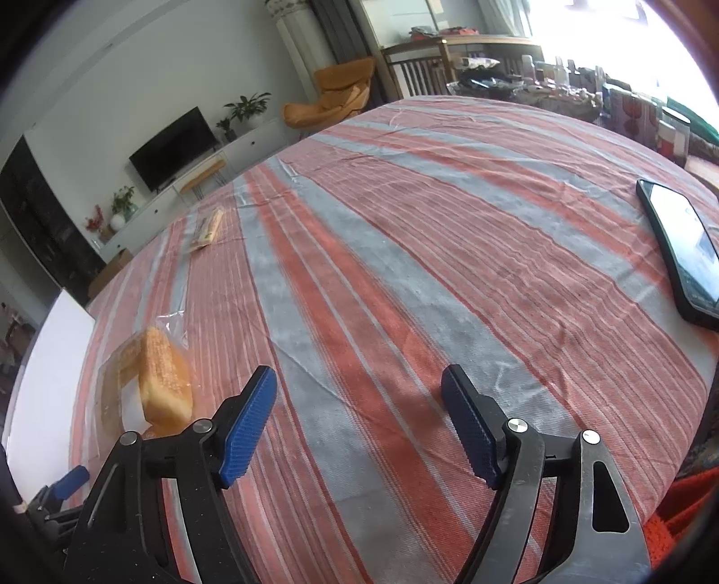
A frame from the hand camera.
Query: How far does the spot at pixel (188, 181) lie from the point of view of this shot?
[1] 2172 mm
[2] 990 mm
Result: [1] 2172 mm
Query: How far does the spot at pixel (211, 469) lie from the point of view of this shot?
[1] 57 mm
[2] 32 mm
Result: [1] 57 mm
Query: How far does the spot at pixel (428, 207) lie from the point of view of this shot?
[1] 117 mm
[2] 63 mm
[3] 215 mm
[4] 34 mm
Result: [3] 215 mm
